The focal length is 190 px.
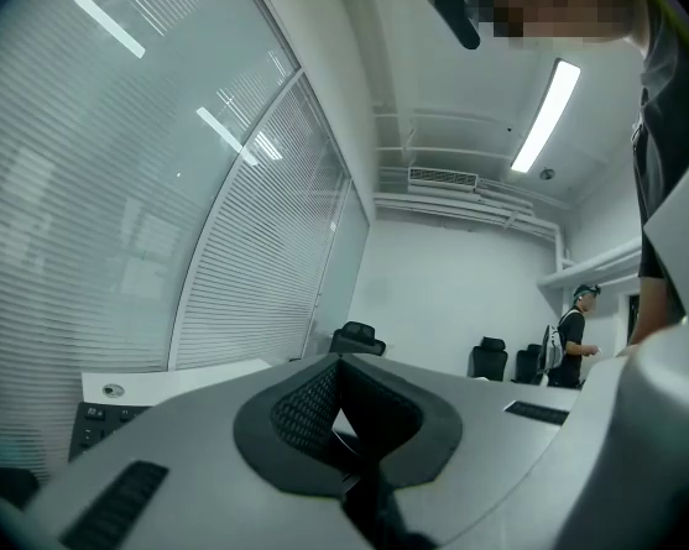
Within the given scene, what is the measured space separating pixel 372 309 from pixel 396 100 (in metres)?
2.45

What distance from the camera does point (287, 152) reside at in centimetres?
84.0

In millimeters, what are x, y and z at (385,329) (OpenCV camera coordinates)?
(522, 698, 2324)

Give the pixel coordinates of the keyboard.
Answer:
[95, 425]

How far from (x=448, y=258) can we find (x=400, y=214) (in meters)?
0.93

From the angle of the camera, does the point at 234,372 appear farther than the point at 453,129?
No

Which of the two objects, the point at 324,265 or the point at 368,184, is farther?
the point at 368,184

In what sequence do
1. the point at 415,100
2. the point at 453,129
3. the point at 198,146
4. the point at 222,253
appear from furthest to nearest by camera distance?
1. the point at 453,129
2. the point at 415,100
3. the point at 222,253
4. the point at 198,146

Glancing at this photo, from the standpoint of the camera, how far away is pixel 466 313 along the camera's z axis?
2.18m

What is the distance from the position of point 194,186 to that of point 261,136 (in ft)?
1.29

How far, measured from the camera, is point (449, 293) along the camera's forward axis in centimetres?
227.4

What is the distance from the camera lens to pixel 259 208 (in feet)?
2.53

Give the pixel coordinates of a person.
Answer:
(569, 346)

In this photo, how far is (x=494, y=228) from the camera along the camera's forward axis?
230.4 centimetres

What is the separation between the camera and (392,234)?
256.4cm

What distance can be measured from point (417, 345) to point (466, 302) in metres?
0.86

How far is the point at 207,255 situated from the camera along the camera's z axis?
0.59 m

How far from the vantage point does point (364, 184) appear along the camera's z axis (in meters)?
1.95

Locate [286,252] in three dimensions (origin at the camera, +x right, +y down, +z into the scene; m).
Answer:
(-0.332, -0.126, 1.029)
